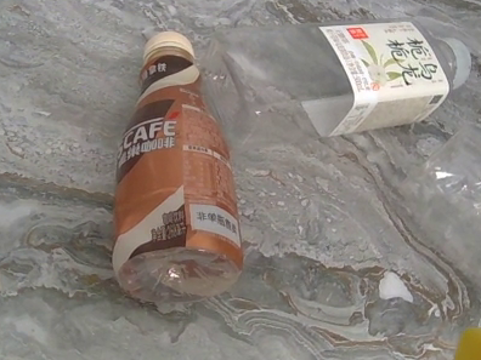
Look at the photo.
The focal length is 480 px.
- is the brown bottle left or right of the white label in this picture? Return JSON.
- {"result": "left"}
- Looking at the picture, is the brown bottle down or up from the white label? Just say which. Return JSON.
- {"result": "down"}
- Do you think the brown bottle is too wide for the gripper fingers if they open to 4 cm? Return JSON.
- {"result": true}
